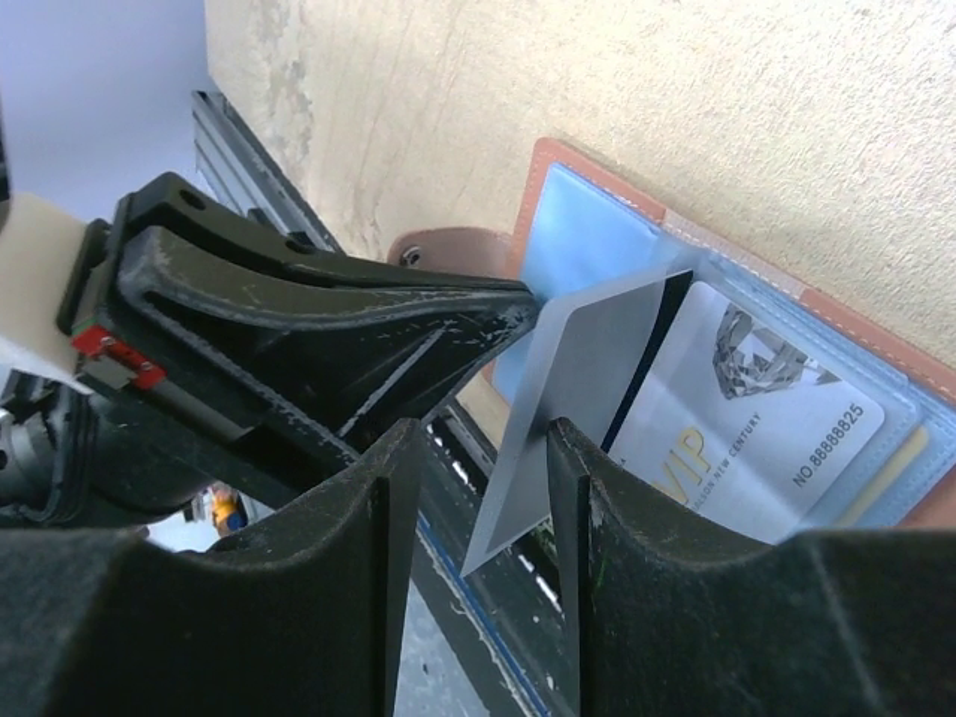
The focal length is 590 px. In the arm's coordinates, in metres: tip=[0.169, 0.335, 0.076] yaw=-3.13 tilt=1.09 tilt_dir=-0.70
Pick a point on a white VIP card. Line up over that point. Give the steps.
White VIP card: at (738, 426)
Spot straight below the gripper: (596, 399)
Gap right in the image ≈ 0.038 m
Gap up in the image ≈ 0.002 m
Image right, in the arm's axes = (cos(yaw), sin(yaw)) = (cos(-3.13), sin(-3.13)) = (-1.000, -0.012)
Image up, in the arm's axes = (-sin(yaw), cos(yaw)) = (0.012, -1.000)
Move = gap right × image right + gap up × image up = 0.038 × (-1.000, -0.012) + 0.002 × (0.012, -1.000) = (-0.038, -0.002) m
New position = tip + move = (0.169, 0.335) + (-0.038, -0.002) = (0.131, 0.333) m
Distance to move = √((-0.038)² + (-0.002)²) = 0.038 m
Lined up to begin with (within 0.02 m)? 0.038 ≥ 0.02, so no
